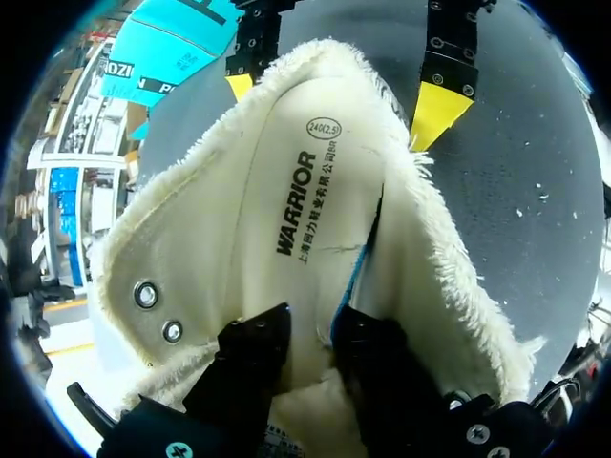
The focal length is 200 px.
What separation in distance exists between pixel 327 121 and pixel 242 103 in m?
0.043

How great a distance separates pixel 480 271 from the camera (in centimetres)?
7.8

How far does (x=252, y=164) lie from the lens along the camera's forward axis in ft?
0.330

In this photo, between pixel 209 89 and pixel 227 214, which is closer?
pixel 227 214

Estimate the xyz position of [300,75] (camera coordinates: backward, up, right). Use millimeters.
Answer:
(-82, 85, -8)

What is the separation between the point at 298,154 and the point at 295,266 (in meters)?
0.060

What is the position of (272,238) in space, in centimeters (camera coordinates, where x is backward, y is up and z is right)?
(-10.9, -0.1, -2.3)

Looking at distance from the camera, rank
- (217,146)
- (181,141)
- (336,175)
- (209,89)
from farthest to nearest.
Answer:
(181,141) > (209,89) > (336,175) > (217,146)

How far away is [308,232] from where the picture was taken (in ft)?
0.341

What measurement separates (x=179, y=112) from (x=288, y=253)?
269mm

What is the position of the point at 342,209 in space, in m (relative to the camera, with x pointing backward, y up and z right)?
(-0.096, 0.013, 0.013)

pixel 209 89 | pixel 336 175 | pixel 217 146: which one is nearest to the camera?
pixel 217 146

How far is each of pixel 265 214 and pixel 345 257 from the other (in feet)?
0.156

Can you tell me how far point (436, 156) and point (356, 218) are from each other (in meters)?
0.055

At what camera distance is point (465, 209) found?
8.1cm

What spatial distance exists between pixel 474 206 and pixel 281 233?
10.5 centimetres

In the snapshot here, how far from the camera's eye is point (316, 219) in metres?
0.101

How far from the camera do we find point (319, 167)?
0.097m

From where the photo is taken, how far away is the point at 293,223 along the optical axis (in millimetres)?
106

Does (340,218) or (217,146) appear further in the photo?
(340,218)

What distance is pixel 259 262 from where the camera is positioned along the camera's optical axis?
0.111 m

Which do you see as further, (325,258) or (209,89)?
(209,89)

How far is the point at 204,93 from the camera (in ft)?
0.550
